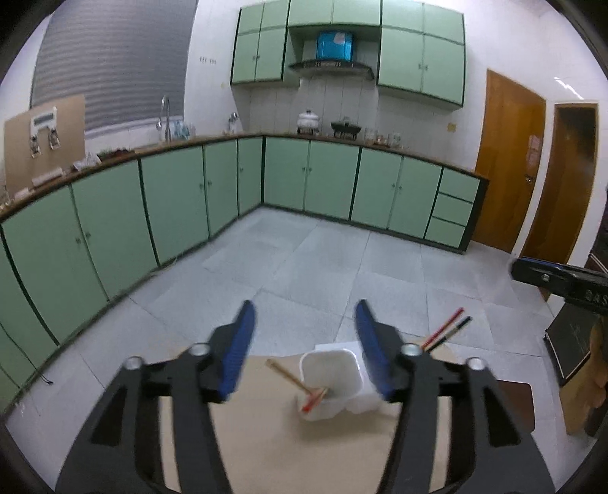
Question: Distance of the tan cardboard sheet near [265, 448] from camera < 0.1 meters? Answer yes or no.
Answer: no

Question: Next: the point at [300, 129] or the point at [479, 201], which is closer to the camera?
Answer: the point at [479, 201]

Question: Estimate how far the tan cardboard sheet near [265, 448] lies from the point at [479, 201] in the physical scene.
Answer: ~2.20 meters

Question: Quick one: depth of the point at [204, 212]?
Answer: ~1.57 meters

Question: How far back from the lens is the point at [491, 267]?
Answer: ~1.75 meters

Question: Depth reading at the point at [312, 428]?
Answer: ~0.28 meters

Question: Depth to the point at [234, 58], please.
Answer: ~1.81 meters

